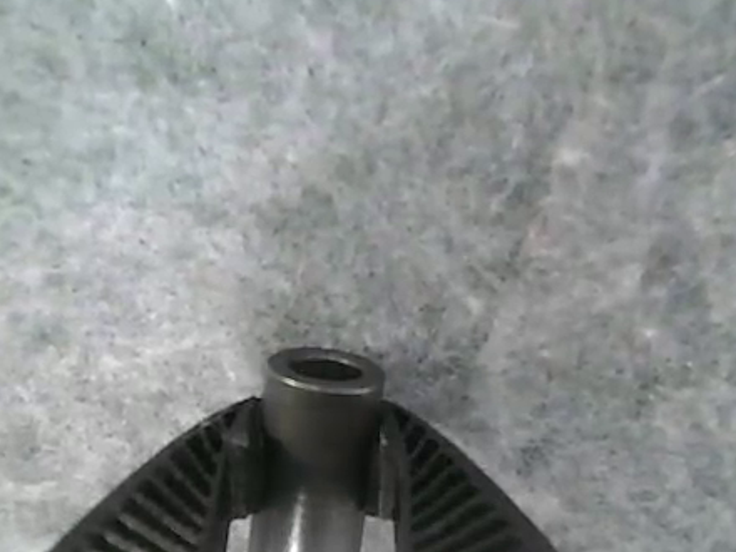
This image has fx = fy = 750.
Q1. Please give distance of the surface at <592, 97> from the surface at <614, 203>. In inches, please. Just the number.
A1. 0.6

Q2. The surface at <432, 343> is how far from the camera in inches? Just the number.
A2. 4.8

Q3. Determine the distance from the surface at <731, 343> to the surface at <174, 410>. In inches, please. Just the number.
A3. 3.6

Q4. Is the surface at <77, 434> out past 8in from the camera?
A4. Nope.

